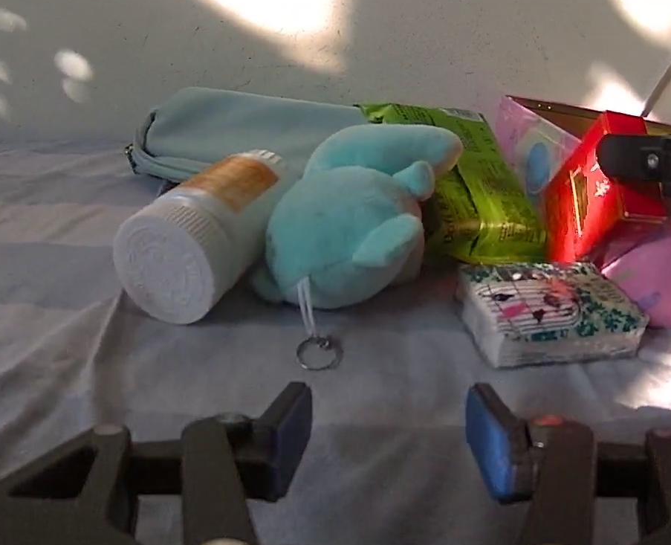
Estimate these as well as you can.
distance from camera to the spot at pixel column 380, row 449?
It's about 17.5 centimetres away.

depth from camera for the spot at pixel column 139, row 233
It's about 21.5 centimetres away.

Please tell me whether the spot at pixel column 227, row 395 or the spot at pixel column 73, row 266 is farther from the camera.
That's the spot at pixel column 73, row 266.

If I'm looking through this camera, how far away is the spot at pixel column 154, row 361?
It's 20.6 centimetres away.

